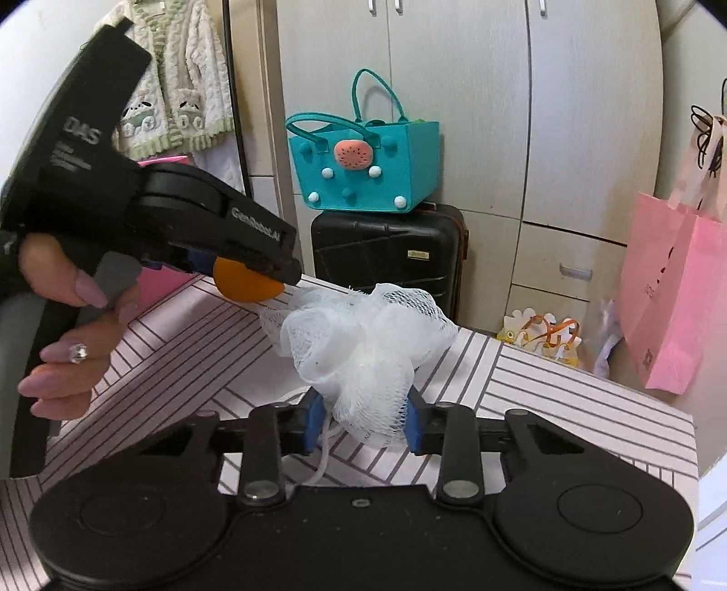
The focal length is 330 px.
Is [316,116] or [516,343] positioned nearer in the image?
[316,116]

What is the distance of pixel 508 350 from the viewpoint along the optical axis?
0.199 meters

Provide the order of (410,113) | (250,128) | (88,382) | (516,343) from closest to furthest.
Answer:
(88,382), (410,113), (516,343), (250,128)

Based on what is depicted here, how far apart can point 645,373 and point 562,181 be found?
1.702 feet

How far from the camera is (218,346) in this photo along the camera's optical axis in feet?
0.696

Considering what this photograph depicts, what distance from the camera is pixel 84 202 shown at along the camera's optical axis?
89 mm

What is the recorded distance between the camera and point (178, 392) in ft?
0.588

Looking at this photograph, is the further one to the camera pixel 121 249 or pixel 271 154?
pixel 271 154

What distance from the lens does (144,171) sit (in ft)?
0.356

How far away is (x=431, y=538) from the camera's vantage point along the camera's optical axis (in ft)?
0.152

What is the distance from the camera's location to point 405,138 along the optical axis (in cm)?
62.0

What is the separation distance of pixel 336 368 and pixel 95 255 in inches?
4.53

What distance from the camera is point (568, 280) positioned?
0.802 metres

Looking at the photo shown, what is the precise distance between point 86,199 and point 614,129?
2.991 ft

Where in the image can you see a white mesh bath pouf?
(364, 337)

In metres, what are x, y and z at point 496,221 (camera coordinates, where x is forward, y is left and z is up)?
(0.814, -0.357, 0.249)

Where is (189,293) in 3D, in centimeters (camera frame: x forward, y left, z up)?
(27.0, 14.9, 2.0)

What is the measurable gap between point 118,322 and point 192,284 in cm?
16.4
